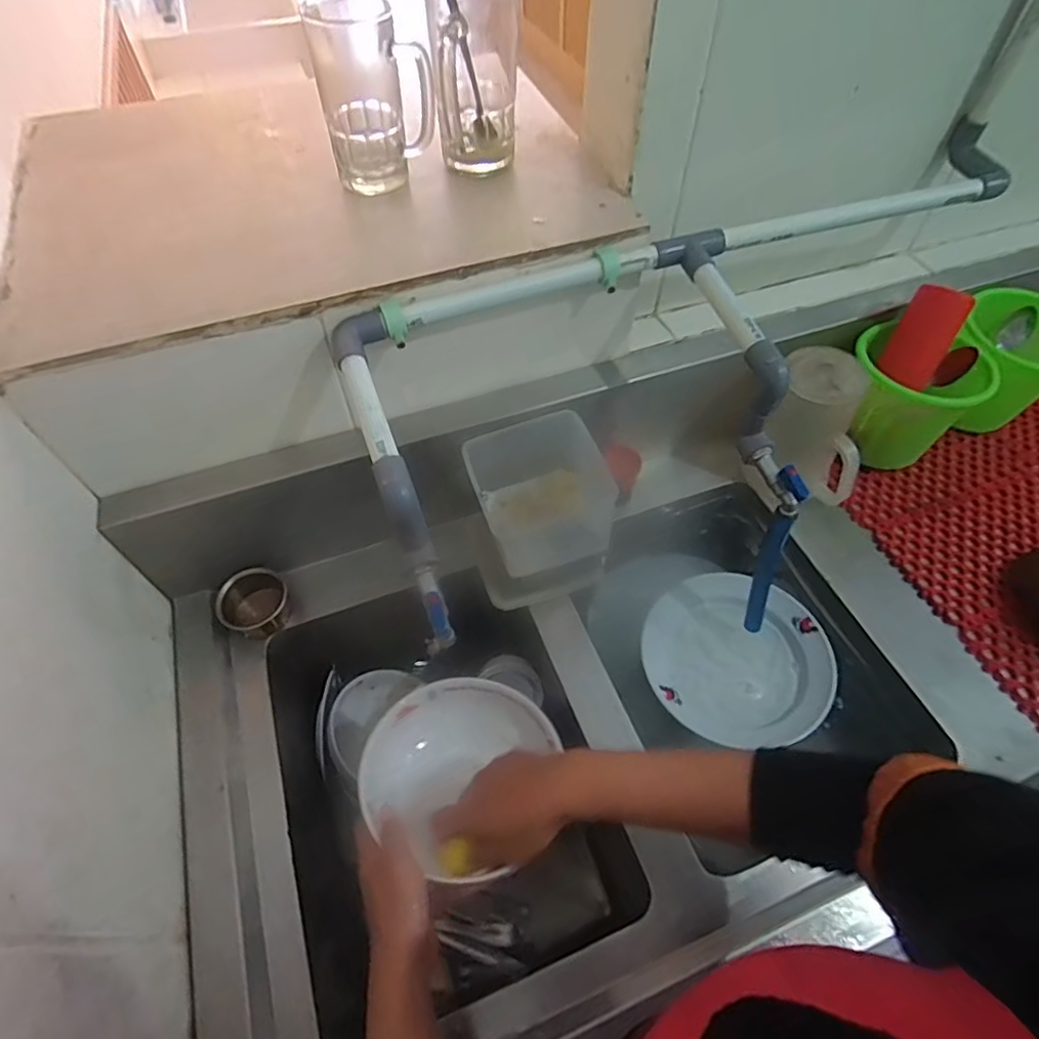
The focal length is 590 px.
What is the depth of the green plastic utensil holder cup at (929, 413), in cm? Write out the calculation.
Endpoints: (865, 390), (997, 390)
Physical span: about 16.7 cm
Span in pixels = 997 - 865 = 132 px
Distance = focal length * physical span / span in pixels = 590 * 16.7 / 132 = 74.6 cm
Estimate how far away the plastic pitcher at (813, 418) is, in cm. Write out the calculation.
Endpoints: (836, 348), (771, 509)
Physical span: about 20.9 cm
Span in pixels = sqrt((836 - 771)^2 + (509 - 348)^2) = 174 px
Distance = focal length * physical span / span in pixels = 590 * 20.9 / 174 = 70.9 cm
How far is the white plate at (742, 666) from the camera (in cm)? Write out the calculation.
Endpoints: (641, 661), (836, 661)
Physical span: about 22.5 cm
Span in pixels = 836 - 641 = 195 px
Distance = focal length * physical span / span in pixels = 590 * 22.5 / 195 = 68.1 cm
